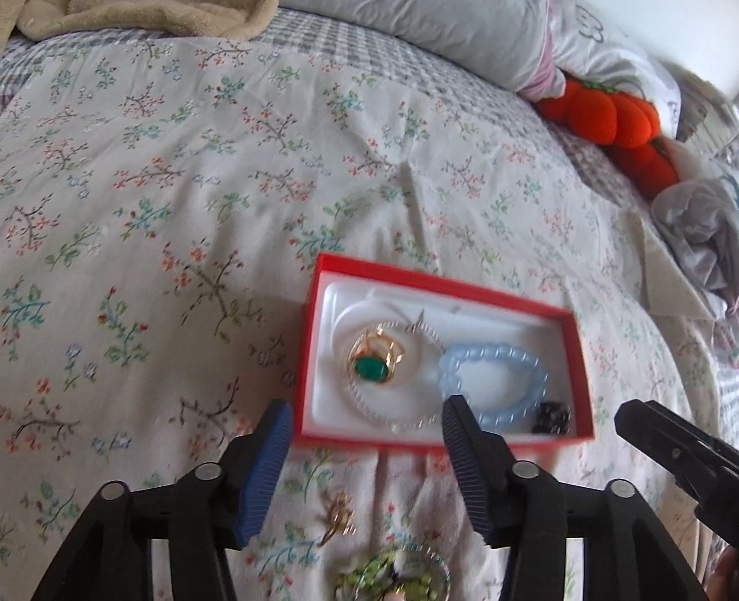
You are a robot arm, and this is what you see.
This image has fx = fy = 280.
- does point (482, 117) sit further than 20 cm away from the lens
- yep
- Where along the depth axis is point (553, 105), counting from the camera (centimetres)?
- 57.4 cm
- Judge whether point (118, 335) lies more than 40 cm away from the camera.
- nope
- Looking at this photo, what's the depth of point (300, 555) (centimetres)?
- 14.2 cm
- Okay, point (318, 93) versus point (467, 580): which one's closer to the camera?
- point (467, 580)
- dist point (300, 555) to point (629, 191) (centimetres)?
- 80.6 cm
